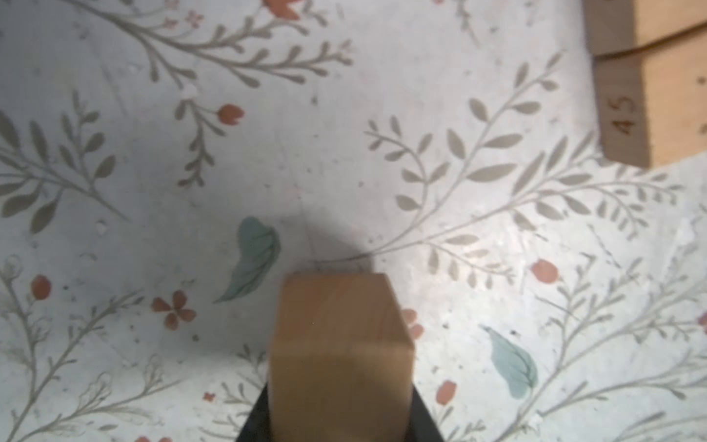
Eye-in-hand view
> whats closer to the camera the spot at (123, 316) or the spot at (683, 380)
The spot at (123, 316)
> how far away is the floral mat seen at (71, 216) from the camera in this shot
Approx. 87 mm
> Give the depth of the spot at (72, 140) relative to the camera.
Approx. 81 mm
